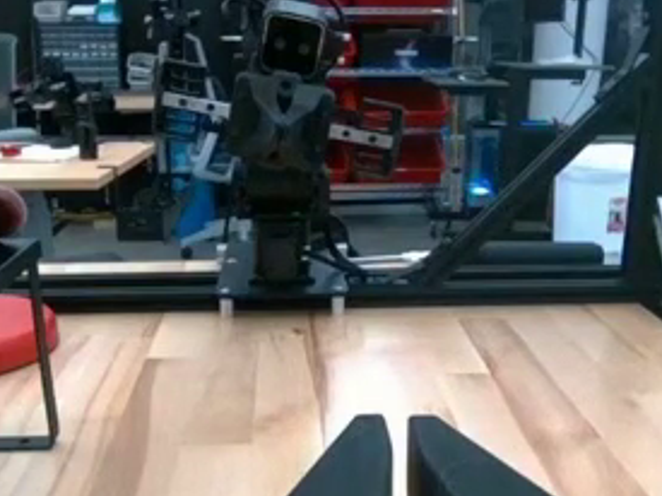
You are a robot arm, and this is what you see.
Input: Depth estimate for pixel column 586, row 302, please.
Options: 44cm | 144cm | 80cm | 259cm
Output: 80cm
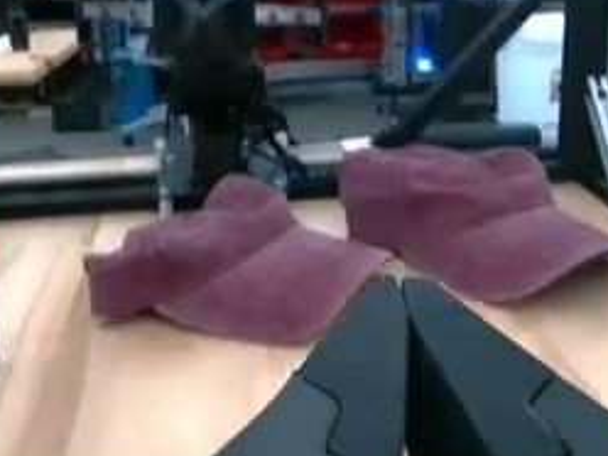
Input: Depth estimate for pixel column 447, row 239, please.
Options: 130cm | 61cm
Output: 61cm
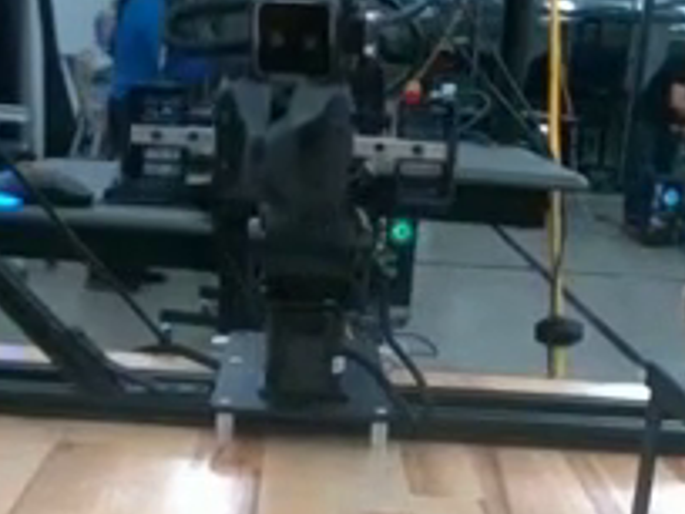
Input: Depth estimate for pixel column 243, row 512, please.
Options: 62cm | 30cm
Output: 62cm
